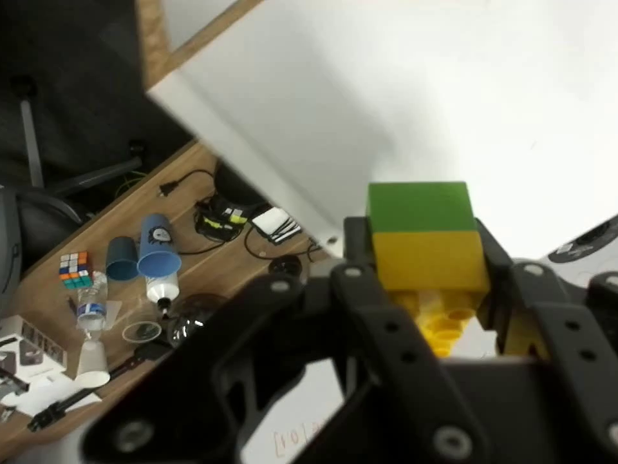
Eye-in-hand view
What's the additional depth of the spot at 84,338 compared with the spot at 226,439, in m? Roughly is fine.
approximately 1.3 metres

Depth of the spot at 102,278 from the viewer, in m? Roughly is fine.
approximately 1.2 metres

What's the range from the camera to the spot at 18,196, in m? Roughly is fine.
approximately 1.3 metres

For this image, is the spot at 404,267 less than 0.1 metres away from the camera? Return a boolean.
false

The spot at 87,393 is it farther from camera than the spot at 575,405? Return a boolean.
true

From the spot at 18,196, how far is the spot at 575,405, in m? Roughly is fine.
approximately 1.4 metres

